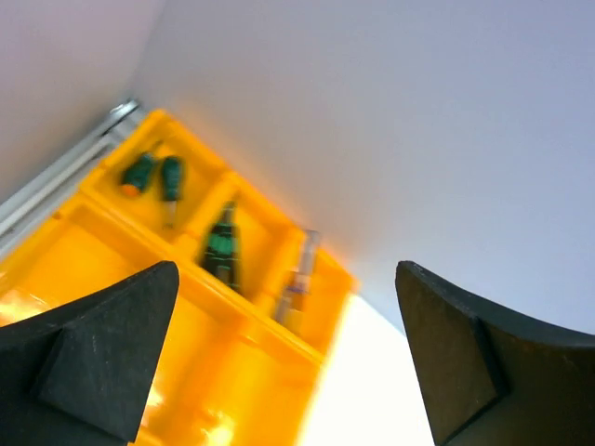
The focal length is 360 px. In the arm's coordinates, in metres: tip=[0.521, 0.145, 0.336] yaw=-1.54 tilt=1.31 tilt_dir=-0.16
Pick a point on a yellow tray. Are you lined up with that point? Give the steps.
Yellow tray: pixel (56, 269)
Spot straight below the gripper: (118, 329)
Offset right in the image ≈ -0.070 m
Offset up in the image ≈ 0.056 m
Image right, in the arm's axes = (cos(yaw), sin(yaw)) = (cos(-1.54), sin(-1.54)) = (0.031, -1.000)
Image up, in the arm's axes = (-sin(yaw), cos(yaw)) = (1.000, 0.031)
Move = offset right · image right + offset up · image up = -0.070 · (0.031, -1.000) + 0.056 · (1.000, 0.031) = (0.054, 0.072) m
New position = tip + move = (0.521, 0.145) + (0.054, 0.072) = (0.575, 0.217) m
Length of the move = √(0.054² + 0.072²) = 0.090 m
Lined up (within 0.02 m)? 0.090 ≥ 0.02, so no
